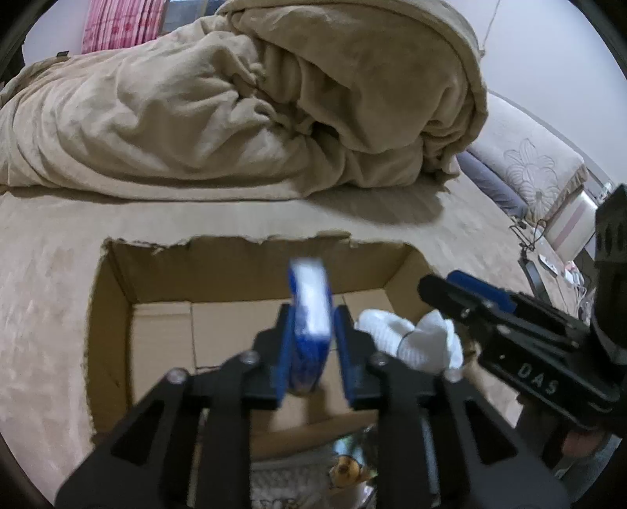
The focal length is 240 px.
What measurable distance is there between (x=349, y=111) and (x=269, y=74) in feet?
0.393

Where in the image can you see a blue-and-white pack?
(309, 313)

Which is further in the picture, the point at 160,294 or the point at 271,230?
the point at 271,230

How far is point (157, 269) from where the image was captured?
0.140m

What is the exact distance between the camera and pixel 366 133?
311 mm

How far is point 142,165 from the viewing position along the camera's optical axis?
0.224 meters

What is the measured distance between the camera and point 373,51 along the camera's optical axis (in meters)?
0.180

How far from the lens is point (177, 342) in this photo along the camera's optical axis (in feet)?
0.485

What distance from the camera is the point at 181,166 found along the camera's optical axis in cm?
24.8

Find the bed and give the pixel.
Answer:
(46, 274)

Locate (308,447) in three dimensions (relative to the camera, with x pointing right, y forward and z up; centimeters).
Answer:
(-0.2, 8.6, -9.1)

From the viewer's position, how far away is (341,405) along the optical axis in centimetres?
15.3

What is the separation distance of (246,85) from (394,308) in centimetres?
32.3

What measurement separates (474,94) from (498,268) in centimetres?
34.5

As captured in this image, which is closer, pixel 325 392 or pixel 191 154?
pixel 325 392

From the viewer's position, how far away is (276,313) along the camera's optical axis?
196mm

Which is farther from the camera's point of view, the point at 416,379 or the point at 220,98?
the point at 220,98

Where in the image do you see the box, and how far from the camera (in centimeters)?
[117,313], 12.1 centimeters

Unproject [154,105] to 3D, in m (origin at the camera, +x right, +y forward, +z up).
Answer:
(-0.169, 0.181, 0.159)

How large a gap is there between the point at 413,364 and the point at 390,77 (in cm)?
27.8
